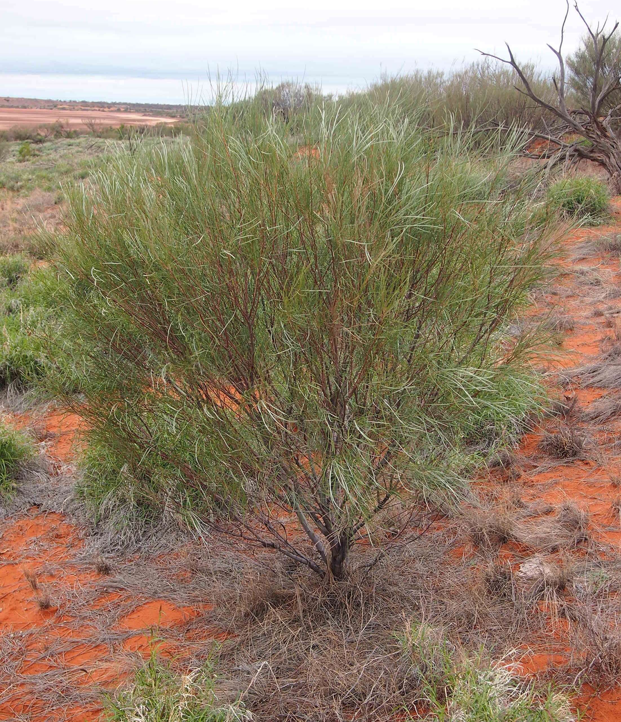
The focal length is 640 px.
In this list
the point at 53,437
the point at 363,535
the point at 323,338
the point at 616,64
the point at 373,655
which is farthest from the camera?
the point at 616,64

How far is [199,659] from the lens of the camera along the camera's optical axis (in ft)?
11.4

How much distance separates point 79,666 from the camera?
3578 millimetres

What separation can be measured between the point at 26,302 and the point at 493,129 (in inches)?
298

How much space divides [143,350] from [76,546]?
2561 mm

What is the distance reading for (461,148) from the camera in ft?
10.2

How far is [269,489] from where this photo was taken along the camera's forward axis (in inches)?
129

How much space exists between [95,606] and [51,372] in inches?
63.7

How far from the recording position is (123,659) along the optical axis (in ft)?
11.4

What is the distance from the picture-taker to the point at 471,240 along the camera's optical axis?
289 cm

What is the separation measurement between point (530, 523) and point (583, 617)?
113cm

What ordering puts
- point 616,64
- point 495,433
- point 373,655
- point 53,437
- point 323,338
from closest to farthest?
point 323,338 < point 373,655 < point 495,433 < point 53,437 < point 616,64

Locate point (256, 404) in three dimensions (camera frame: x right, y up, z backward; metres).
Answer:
(-0.24, -0.19, -2.84)

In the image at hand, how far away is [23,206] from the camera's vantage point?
55.5 feet

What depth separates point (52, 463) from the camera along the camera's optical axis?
6227 millimetres

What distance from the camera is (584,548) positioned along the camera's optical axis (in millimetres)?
4035

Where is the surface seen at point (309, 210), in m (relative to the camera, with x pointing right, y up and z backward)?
(-0.01, 0.63, -2.66)

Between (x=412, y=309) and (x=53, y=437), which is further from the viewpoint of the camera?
(x=53, y=437)

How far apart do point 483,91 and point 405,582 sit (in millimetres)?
13551

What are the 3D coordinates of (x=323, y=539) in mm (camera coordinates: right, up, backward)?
(75, -996, -3564)

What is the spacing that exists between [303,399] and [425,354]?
1.92 ft

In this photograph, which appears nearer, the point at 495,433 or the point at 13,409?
the point at 495,433

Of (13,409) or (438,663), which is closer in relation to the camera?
(438,663)
